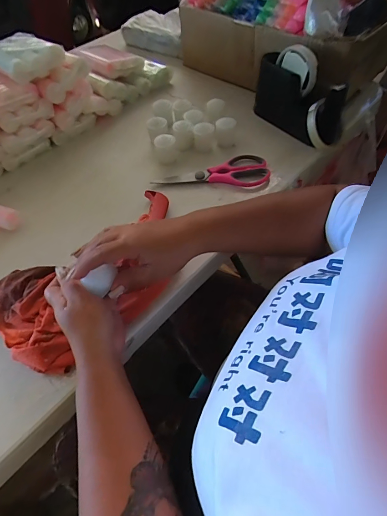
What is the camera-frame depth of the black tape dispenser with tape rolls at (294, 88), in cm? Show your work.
Opposite edges: (300, 44), (300, 142)
Actual size parallel to the image plane ≈ 18.0 cm
Apparent size = 142 − 44 = 98 px
Focal length ≈ 320 px
Distance = focal length × actual size ÷ apparent size = 320 × 18.0 ÷ 98 = 58.8 cm
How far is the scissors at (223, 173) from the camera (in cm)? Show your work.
Opposite edges: (151, 182), (262, 186)
Actual size parallel to the image plane ≈ 19.7 cm
Apparent size = √((262 − 151)² + (186 − 182)²) = 111 px
Distance = focal length × actual size ÷ apparent size = 320 × 19.7 ÷ 111 = 56.8 cm
